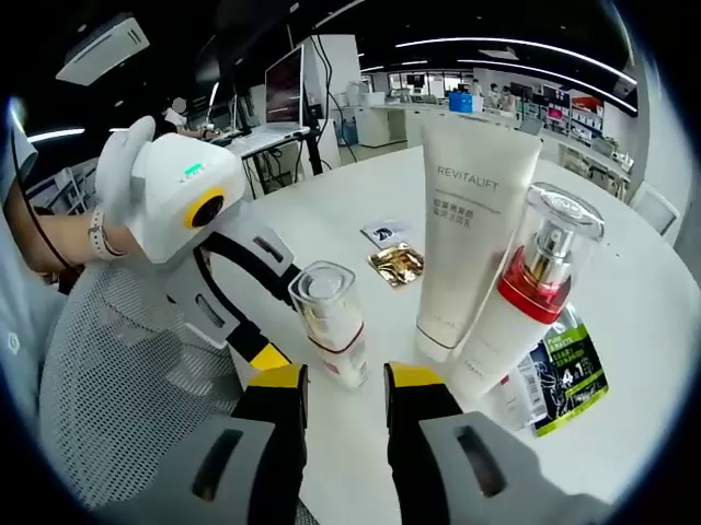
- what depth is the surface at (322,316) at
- 11.1 cm
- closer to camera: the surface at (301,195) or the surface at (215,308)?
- the surface at (215,308)
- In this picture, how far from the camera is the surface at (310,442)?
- 14.1 cm
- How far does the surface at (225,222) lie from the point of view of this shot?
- 14.4 cm
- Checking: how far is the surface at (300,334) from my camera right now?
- 22.7 cm
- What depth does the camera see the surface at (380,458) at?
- 12.5 cm
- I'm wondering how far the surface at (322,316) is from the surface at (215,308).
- 7.5 cm
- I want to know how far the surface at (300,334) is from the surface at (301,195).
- 35.6 cm
